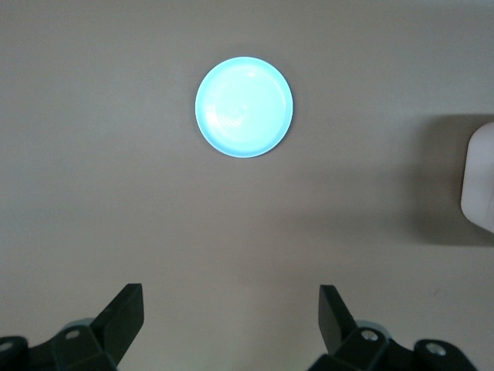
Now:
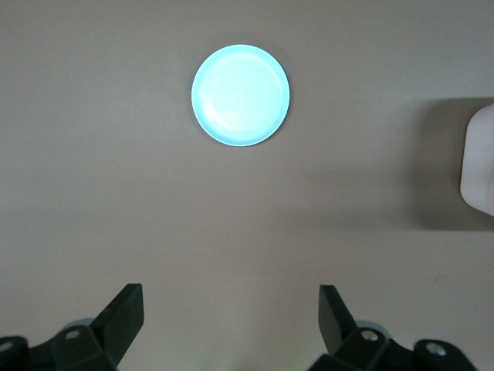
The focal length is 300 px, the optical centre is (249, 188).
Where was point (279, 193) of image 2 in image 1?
[280, 205]
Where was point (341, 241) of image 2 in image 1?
[341, 253]
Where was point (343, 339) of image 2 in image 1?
on the gripper
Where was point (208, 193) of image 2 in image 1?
[209, 203]
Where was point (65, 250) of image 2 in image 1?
[65, 256]
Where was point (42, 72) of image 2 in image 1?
[47, 79]
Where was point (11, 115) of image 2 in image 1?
[14, 121]
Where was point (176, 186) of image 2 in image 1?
[178, 195]
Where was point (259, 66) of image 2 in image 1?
[263, 79]
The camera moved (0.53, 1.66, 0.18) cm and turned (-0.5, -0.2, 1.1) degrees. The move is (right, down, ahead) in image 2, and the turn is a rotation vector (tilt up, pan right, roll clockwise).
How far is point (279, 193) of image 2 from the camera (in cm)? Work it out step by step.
Same point in image 1: (280, 205)
Lens distortion: small
With the camera's turn undone = (280, 205) rotated by (0.5, 0.2, -1.1) degrees = (281, 202)
Shift in y = 202 - 193 = 9 px, too small to triangulate
Estimated depth ≈ 60.9 cm
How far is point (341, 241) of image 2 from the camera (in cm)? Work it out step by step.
Same point in image 1: (341, 253)
Lens distortion: small
With the camera's turn undone = (341, 253) rotated by (0.5, 0.2, -1.1) degrees = (343, 249)
Shift in y = 249 - 241 = 8 px, too small to triangulate
Estimated depth ≈ 61.8 cm
